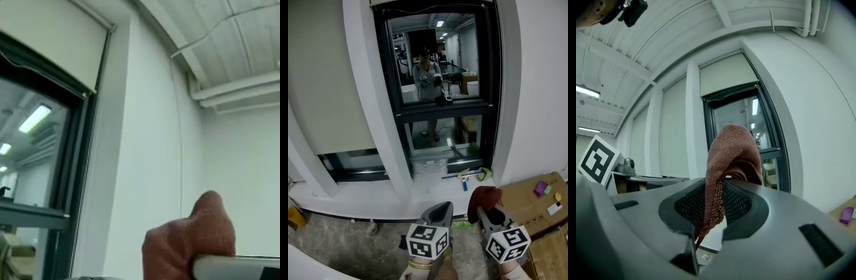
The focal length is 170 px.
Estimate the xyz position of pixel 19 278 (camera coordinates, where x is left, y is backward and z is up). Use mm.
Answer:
(829, -740, -975)

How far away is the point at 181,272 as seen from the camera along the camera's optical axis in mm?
117

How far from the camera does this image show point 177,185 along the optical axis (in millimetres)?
1288

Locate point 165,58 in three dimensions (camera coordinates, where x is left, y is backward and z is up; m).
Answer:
(-0.257, -1.685, 0.769)

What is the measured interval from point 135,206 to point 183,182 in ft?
2.257

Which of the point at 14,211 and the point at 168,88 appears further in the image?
the point at 168,88

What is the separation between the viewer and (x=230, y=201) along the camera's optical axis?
5.789 ft

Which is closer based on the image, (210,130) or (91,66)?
(91,66)

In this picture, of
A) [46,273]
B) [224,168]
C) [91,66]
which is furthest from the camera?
[224,168]

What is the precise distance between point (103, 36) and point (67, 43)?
436 mm

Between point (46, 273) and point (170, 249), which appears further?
point (46, 273)

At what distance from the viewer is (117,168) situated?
0.763 meters

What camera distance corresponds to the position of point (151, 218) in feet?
3.010

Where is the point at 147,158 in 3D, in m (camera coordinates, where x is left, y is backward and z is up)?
(-0.043, -0.986, -0.103)

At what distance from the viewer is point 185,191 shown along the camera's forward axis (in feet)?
4.653

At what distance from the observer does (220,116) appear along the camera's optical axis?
228.5cm

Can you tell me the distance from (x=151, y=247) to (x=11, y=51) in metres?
1.029

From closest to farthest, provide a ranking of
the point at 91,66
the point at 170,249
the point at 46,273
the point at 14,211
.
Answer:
the point at 170,249, the point at 14,211, the point at 46,273, the point at 91,66

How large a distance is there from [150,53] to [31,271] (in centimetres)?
198.2

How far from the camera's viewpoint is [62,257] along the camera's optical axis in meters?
0.671

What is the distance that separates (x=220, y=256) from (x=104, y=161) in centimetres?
76.1

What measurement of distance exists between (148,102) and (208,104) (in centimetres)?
127.9

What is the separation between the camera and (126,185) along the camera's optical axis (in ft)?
2.599
